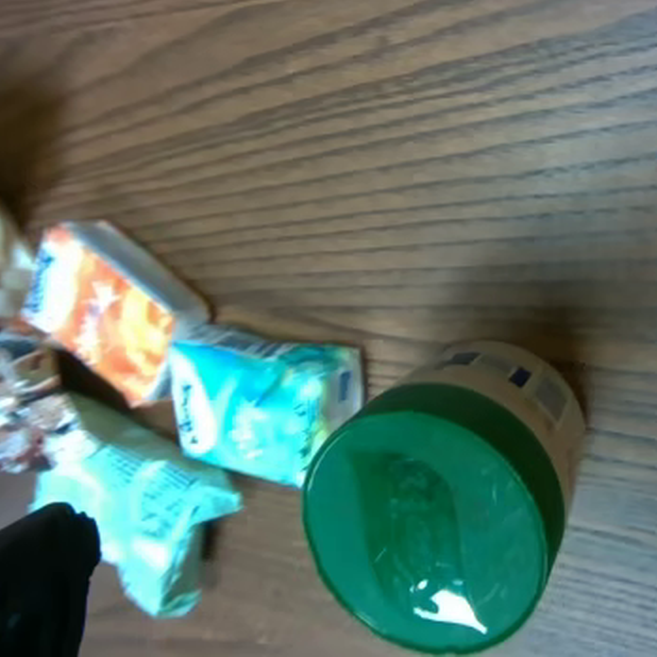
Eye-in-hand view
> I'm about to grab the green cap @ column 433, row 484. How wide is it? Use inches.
About 2.4 inches.
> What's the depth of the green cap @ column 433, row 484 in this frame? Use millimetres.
Roughly 145 millimetres from the viewpoint.
